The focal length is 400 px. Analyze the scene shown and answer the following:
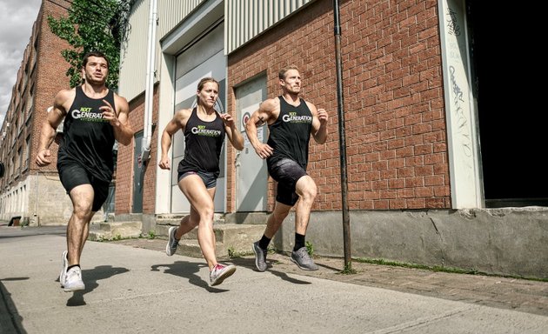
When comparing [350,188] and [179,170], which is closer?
[179,170]

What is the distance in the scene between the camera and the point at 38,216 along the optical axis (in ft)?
84.2

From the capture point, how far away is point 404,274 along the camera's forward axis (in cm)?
412

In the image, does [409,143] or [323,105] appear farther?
[323,105]

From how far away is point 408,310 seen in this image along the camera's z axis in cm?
264

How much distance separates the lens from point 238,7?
8047 millimetres

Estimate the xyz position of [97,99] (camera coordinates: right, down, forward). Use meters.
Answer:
(-1.60, -0.61, 3.66)

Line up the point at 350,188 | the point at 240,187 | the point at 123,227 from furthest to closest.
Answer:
the point at 123,227 > the point at 240,187 > the point at 350,188

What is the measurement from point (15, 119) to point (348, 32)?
1719 inches

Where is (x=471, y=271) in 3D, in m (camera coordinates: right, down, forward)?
(1.99, 1.06, 4.05)

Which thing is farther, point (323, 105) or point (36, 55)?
point (36, 55)

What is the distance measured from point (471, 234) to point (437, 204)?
0.45m

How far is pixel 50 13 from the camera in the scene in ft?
94.4

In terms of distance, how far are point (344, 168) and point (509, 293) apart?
184 cm

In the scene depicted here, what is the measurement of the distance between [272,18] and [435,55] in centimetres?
342

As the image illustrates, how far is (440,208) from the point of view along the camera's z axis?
436 cm

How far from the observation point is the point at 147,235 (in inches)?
405

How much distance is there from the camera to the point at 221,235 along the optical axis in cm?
586

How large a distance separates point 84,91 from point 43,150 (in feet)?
2.09

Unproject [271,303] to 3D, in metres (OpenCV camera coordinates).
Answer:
(-0.02, 1.00, 2.95)

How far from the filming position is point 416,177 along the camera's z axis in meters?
4.64

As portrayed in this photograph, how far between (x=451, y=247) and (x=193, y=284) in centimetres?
267

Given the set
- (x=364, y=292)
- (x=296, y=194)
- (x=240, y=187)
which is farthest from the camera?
(x=240, y=187)
